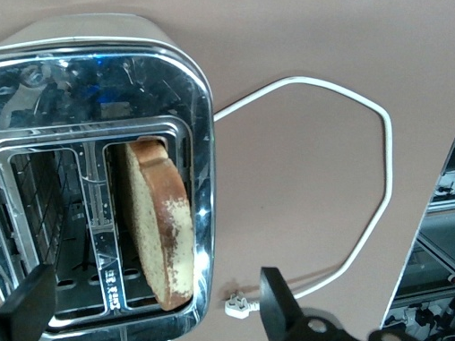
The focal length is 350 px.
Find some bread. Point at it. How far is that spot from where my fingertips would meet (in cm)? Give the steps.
Where the fingertips would meet: pixel (161, 274), depth ≈ 16.4 cm
Bread: pixel (157, 208), depth ≈ 18.1 cm
Ahead = object depth - fingertip depth = 18.1 - 16.4 = 1.7 cm
Right of the fingertips ≈ -0.3 cm
Down from the fingertips ≈ -2.8 cm
Straight-line distance = √(ahead² + right² + down²) = √(1.7² + (-0.3)² + (-2.8)²) = 3.3 cm
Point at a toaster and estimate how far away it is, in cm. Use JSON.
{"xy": [41, 108], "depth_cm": 18.2}
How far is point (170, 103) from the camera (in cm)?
19.8
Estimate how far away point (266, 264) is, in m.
0.533
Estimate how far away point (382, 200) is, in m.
0.521
